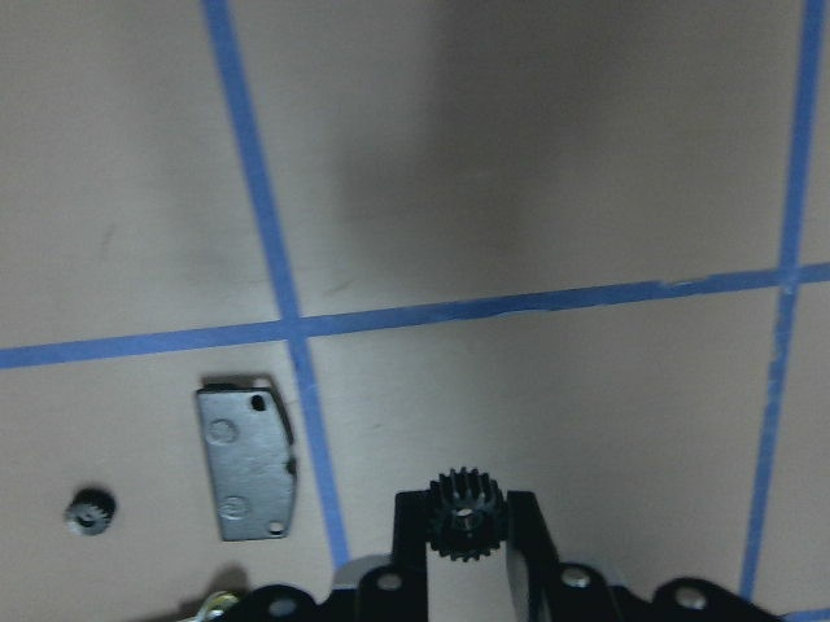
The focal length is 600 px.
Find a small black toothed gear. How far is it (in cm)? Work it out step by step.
Position in the image: (468, 511)
Endpoints: (467, 471), (467, 560)
Size in pixels = 560 - 471 = 89 px
True size: about 2.3 cm
Distance = focal length * true size / size in pixels = 600 * 2.3 / 89 = 15.5 cm
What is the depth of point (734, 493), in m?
0.342
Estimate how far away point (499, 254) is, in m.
0.276
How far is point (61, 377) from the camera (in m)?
0.281
